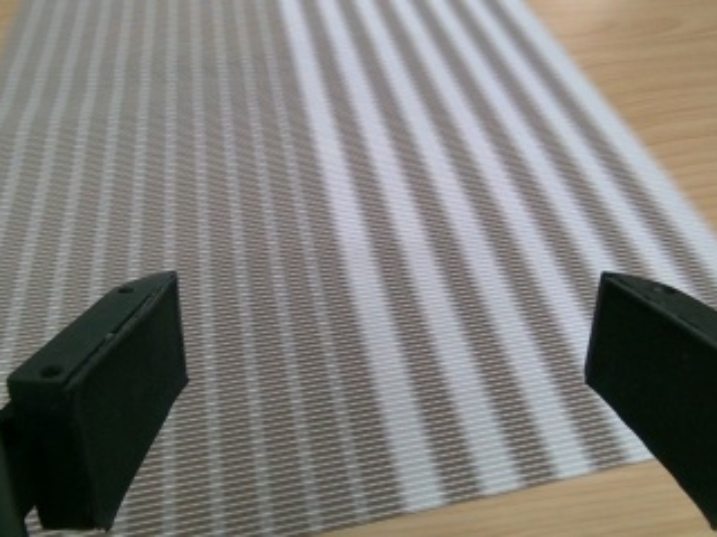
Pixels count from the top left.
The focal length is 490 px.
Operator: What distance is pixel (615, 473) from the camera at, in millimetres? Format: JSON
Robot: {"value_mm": 142}
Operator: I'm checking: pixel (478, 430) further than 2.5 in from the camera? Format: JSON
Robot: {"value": true}
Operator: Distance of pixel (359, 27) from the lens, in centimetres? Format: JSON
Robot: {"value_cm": 27.6}
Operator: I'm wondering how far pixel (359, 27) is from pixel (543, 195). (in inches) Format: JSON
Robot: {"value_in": 5.8}
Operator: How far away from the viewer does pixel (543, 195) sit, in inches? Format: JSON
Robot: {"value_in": 8.1}
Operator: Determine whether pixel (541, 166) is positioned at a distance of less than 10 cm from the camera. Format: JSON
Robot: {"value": false}
